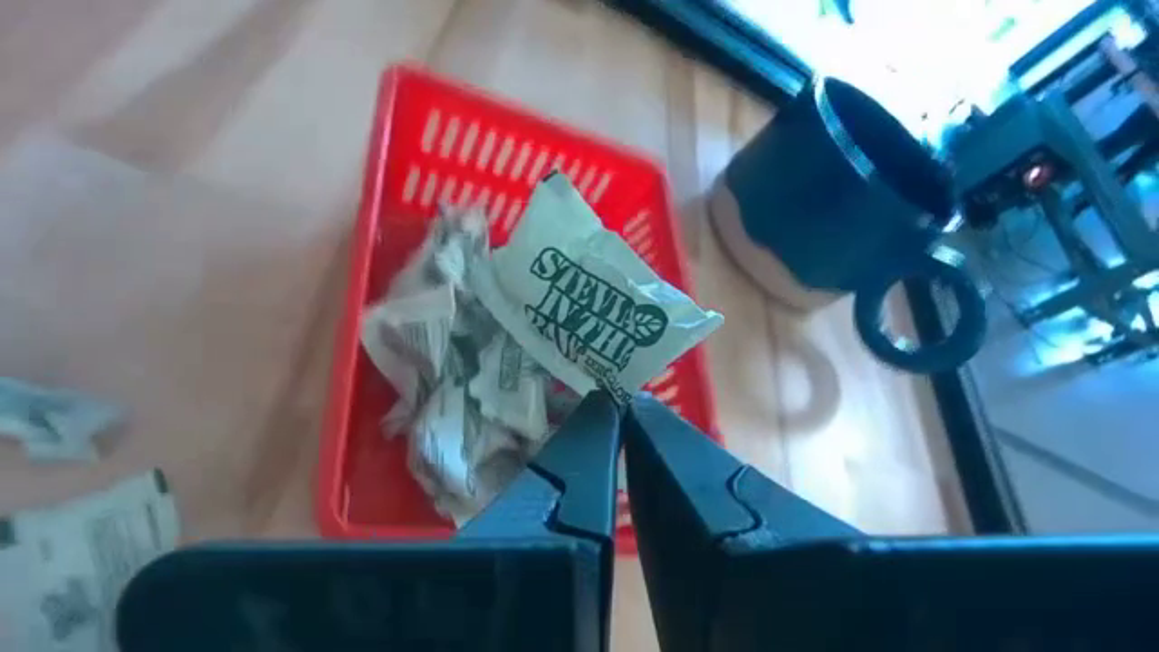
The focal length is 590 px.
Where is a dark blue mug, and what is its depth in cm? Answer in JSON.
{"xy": [830, 201], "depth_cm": 28.0}
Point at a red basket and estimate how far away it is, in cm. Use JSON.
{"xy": [464, 151], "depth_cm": 21.8}
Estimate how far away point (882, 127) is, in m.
0.333
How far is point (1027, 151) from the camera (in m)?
2.644
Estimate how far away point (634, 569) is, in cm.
20.9
